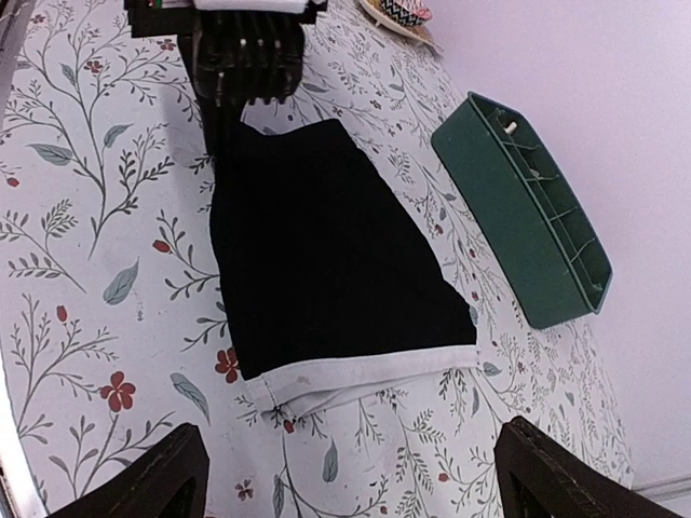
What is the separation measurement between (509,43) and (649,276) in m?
0.487

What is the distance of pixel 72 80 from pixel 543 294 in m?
0.491

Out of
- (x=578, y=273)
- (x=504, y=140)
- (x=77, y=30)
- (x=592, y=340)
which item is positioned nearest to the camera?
(x=77, y=30)

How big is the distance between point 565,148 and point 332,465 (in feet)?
1.972

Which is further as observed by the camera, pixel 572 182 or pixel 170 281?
pixel 572 182

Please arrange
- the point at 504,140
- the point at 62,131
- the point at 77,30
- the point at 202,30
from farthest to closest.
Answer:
1. the point at 504,140
2. the point at 77,30
3. the point at 62,131
4. the point at 202,30

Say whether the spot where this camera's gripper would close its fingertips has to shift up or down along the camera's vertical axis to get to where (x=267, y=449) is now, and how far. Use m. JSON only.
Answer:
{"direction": "down", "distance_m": 0.052}

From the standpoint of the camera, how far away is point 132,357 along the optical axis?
15.9 centimetres

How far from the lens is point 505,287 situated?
403 millimetres

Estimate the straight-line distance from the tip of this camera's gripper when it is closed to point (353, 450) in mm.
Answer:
131

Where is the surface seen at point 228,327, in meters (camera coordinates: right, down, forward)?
(-0.067, 0.040, 0.198)

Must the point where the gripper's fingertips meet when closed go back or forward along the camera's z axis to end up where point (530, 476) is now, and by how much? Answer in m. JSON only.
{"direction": "back", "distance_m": 0.021}

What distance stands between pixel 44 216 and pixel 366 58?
0.455 metres

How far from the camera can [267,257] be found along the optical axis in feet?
0.743

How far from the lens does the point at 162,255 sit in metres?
0.192

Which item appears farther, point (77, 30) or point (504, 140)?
point (504, 140)

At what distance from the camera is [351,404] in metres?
0.221

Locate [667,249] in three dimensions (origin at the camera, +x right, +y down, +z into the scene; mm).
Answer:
(509, -10, 431)

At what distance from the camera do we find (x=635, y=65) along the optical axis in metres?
0.417

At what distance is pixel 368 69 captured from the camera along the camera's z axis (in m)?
0.458

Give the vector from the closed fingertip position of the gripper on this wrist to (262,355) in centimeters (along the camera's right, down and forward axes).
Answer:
(-4.8, 0.3, 10.2)

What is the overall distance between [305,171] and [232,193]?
6.8 cm

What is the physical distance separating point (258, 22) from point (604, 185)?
61.2 cm

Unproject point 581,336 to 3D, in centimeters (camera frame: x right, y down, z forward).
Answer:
(37.4, 12.8, 49.8)

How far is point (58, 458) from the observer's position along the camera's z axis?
4.50 inches

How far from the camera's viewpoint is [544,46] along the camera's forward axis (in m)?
0.524

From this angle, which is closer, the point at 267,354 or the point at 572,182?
the point at 267,354
